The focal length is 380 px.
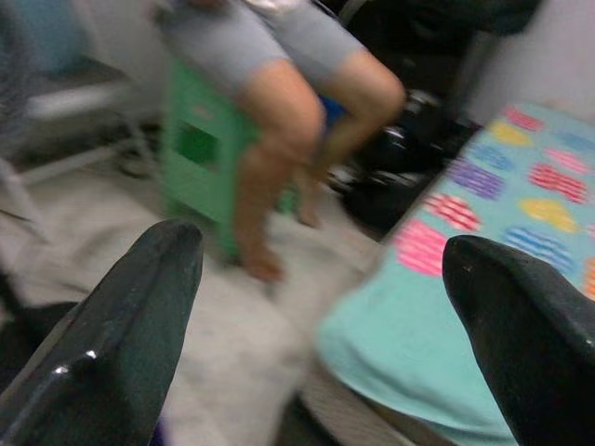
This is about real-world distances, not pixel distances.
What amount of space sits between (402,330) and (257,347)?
53.7 cm

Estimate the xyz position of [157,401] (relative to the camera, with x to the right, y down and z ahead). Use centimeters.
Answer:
(-2.8, 3.5, 7.5)

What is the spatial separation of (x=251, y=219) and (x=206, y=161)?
0.221m

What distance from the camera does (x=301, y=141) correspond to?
0.779 m

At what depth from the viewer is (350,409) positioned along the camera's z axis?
0.532m

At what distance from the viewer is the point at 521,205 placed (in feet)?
2.613

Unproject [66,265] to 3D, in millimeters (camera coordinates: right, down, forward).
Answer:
(-623, 106, 1005)

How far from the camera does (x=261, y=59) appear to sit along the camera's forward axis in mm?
785

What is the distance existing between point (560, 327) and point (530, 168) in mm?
1045

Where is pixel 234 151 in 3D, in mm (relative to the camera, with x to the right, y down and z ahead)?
(-168, -187, 966)

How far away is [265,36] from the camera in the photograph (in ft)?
2.647

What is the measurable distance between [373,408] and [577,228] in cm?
59.1

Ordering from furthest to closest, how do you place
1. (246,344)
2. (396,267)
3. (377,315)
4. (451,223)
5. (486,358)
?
(246,344) → (451,223) → (396,267) → (377,315) → (486,358)

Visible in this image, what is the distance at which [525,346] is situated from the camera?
0.069 m

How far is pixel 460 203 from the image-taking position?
29.48 inches

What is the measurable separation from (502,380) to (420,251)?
1.802 ft

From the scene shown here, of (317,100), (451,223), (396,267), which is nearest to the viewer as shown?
(396,267)

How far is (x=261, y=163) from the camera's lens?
0.825 metres

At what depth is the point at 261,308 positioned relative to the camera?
40.19 inches

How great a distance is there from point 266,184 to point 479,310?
31.33 inches

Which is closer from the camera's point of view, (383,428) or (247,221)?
(383,428)

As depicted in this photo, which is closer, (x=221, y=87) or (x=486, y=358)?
(x=486, y=358)

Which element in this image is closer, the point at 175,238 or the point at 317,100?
the point at 175,238
